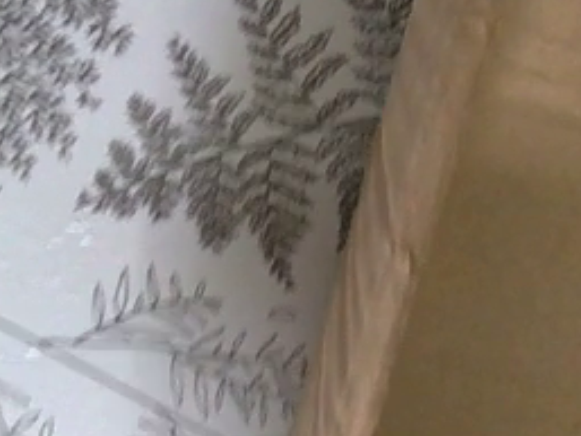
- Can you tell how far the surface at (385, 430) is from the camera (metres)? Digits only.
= 0.167
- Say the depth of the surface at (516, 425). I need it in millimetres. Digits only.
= 167
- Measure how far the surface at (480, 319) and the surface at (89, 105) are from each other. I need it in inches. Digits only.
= 3.1
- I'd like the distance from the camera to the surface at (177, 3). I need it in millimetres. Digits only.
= 154
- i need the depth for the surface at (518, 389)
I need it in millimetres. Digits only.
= 165
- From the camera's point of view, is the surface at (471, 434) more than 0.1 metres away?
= Yes.
